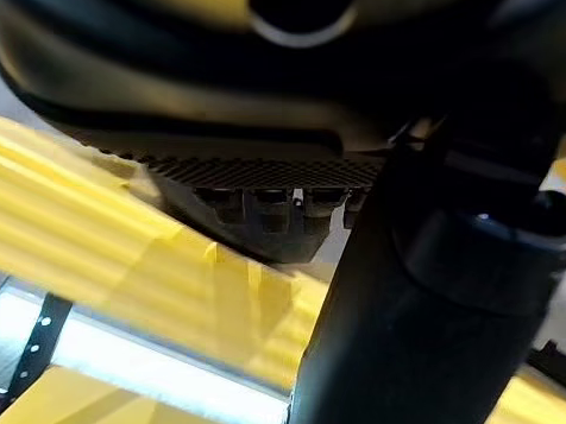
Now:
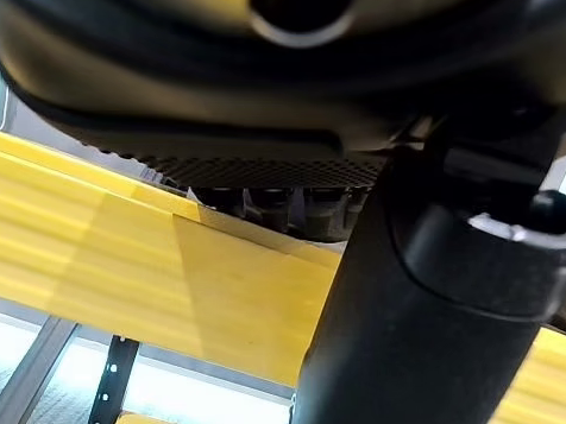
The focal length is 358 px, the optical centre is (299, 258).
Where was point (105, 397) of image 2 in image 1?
[35, 348]
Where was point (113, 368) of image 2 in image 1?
[46, 321]
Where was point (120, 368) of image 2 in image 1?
[53, 322]
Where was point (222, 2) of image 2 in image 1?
on the gripper
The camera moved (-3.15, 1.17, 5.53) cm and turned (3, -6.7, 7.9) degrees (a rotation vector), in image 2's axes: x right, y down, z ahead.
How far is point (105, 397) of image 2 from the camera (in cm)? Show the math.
Match in image 1: (35, 348)
Lens distortion: small
Corrected for the turn = (35, 348) rotated by (-3, 6.7, -7.9) degrees = (106, 392)
Disparity in y = 392 − 397 = -5 px, too small to triangulate
Depth ≈ 69.9 cm
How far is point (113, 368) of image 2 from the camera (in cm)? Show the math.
Match in image 1: (46, 321)
Lens distortion: small
Corrected for the turn = (46, 321) rotated by (-3, 6.7, -7.9) degrees = (113, 365)
Disparity in y = 365 − 368 = -3 px, too small to triangulate
Depth ≈ 68.3 cm
